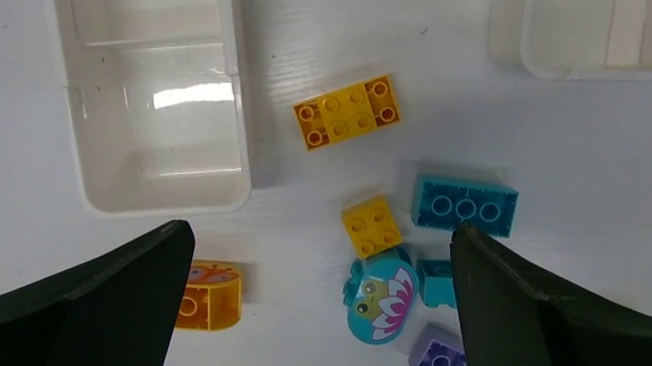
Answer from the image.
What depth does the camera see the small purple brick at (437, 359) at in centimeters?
33.1 centimeters

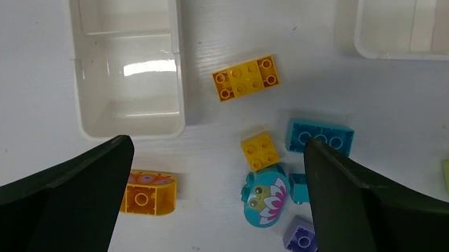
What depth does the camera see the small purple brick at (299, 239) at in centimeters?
33.3 centimeters

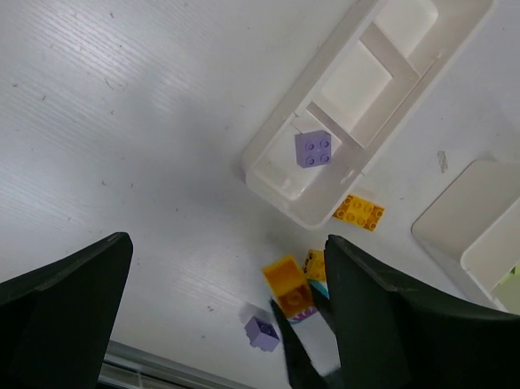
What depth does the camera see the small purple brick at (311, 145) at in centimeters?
34.9 centimeters

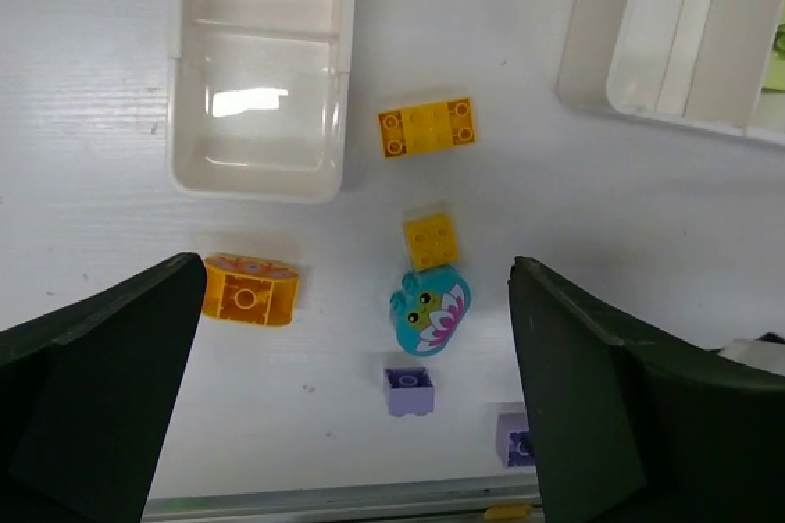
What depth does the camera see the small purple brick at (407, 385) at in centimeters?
38.1 centimeters

